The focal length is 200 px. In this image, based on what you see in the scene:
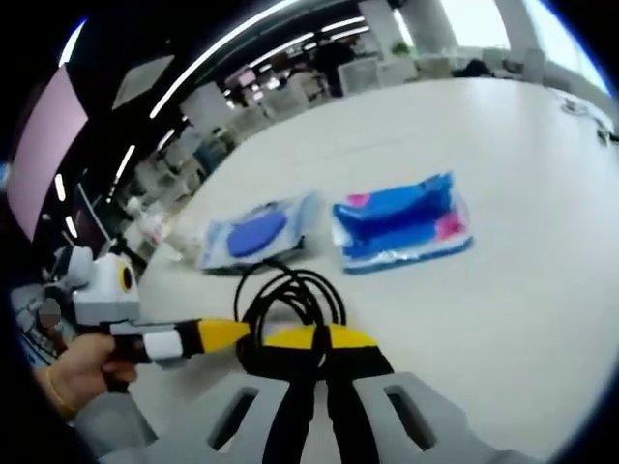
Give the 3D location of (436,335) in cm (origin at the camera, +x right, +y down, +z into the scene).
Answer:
(8.8, 7.5, 12.1)

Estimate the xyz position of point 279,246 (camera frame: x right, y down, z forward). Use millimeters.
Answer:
(-48, 12, 248)

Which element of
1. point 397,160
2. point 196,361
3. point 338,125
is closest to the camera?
point 196,361

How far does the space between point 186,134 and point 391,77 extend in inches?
126.08

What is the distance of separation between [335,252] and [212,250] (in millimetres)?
218

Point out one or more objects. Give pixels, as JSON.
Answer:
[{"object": "cable", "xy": [290, 295]}]

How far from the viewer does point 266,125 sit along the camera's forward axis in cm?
256.5

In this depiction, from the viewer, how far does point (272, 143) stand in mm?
663

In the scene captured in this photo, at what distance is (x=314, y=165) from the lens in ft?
1.259

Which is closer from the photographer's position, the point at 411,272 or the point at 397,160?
the point at 411,272

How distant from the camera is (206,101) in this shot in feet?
12.179

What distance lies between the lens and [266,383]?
55 millimetres

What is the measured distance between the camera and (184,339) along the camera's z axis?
0.120 meters

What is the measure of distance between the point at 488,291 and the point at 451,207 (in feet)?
0.304

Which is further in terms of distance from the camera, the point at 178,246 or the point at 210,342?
the point at 178,246

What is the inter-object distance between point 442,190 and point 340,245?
11.4cm

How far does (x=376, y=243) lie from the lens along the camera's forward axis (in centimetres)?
19.6

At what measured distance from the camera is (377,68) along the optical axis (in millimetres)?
1412
